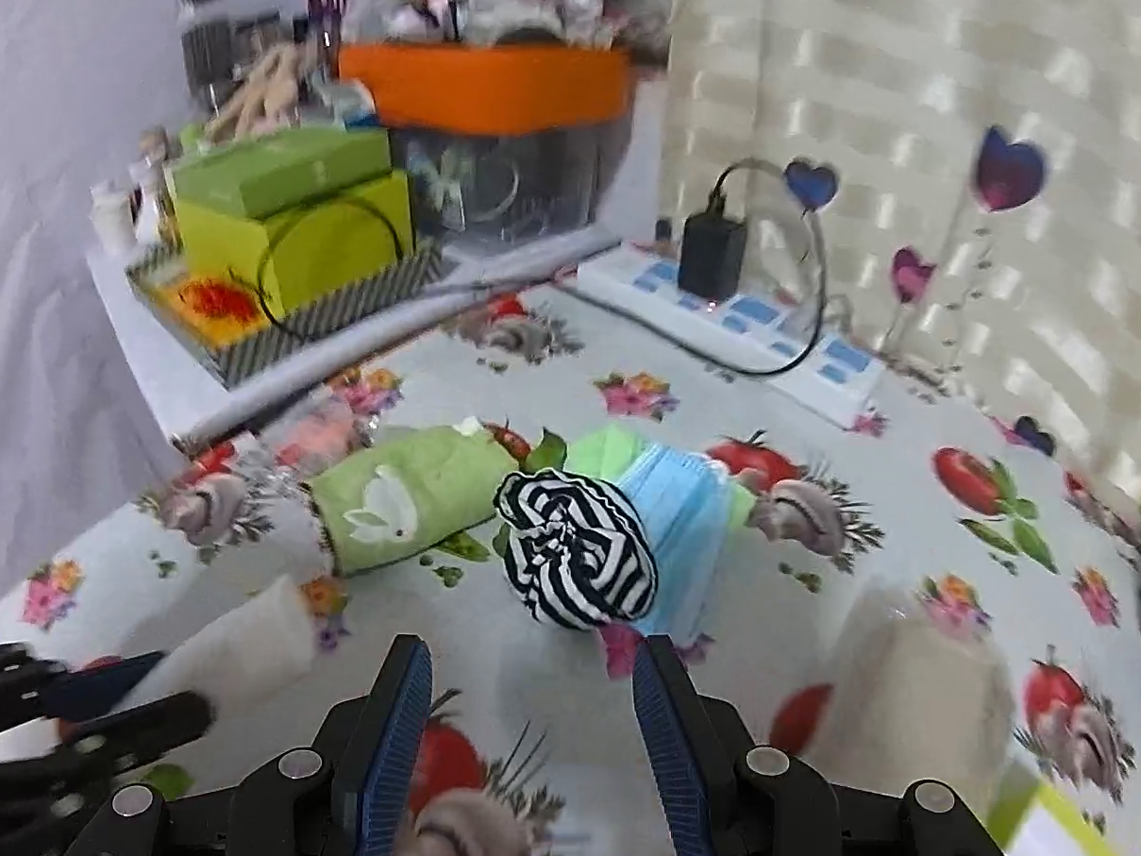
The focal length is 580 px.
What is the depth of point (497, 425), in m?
0.356
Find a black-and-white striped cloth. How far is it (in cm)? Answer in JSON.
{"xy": [579, 560], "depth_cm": 23.9}
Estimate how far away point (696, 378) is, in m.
0.394
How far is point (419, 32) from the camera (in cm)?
36.8
